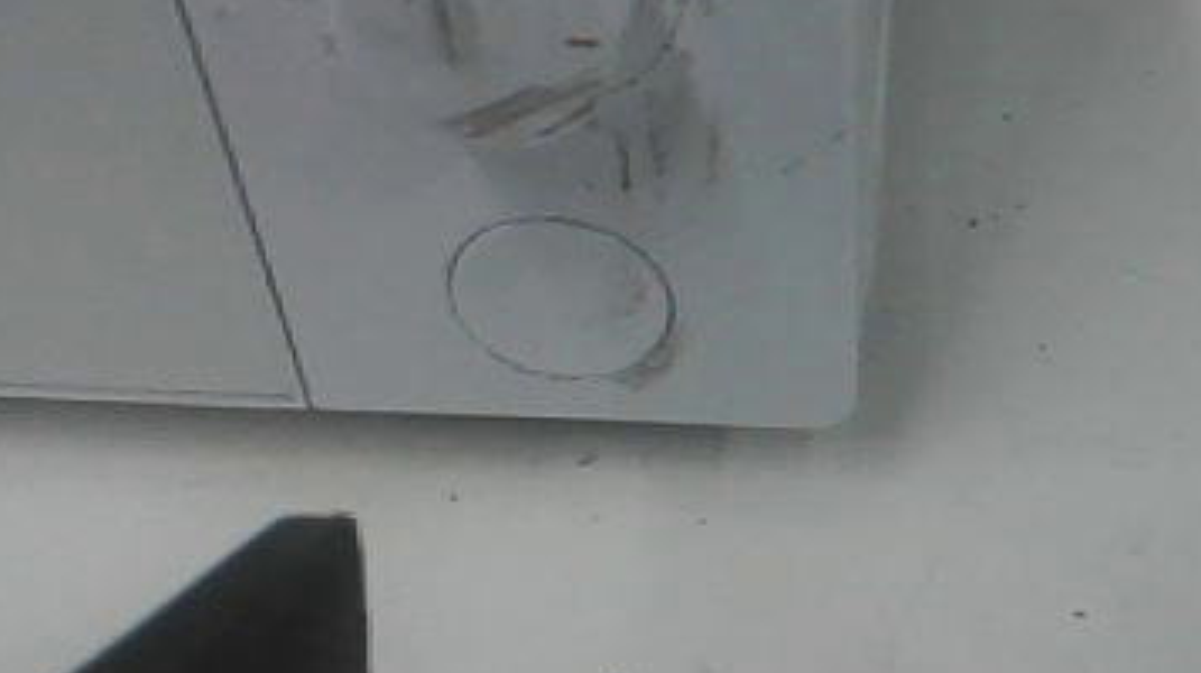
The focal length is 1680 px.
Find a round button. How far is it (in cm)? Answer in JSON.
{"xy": [553, 294], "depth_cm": 26.4}
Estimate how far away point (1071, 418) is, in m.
0.31
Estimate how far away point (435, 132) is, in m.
0.24
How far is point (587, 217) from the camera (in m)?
0.25
